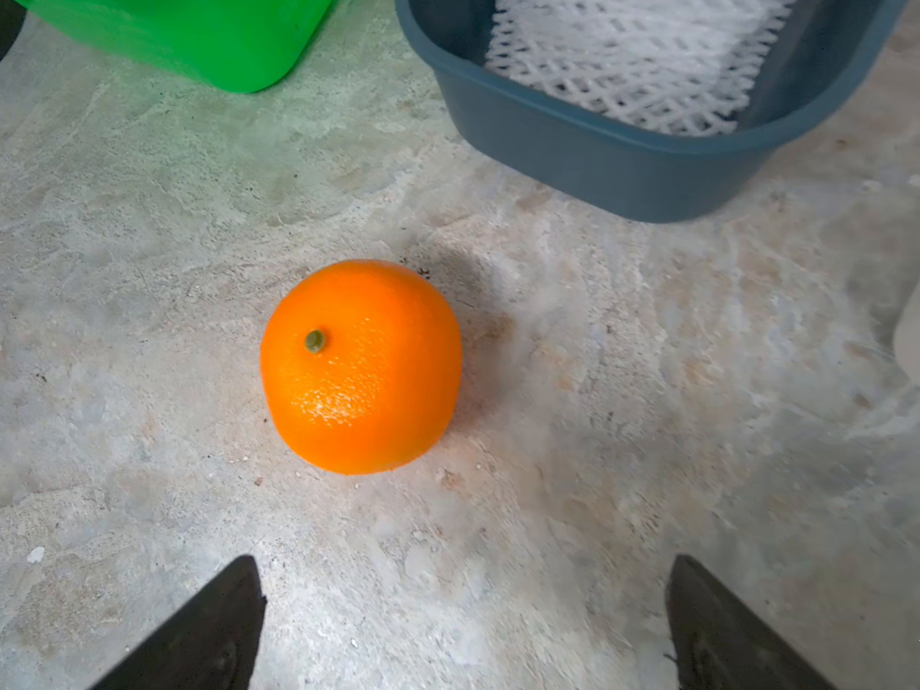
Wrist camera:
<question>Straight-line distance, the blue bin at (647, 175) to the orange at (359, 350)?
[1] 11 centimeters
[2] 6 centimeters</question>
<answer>[1]</answer>
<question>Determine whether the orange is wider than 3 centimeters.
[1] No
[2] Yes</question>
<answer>[2]</answer>
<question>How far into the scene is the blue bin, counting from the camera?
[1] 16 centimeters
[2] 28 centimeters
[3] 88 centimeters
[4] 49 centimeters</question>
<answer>[1]</answer>
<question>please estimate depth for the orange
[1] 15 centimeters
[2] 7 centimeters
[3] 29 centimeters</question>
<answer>[1]</answer>
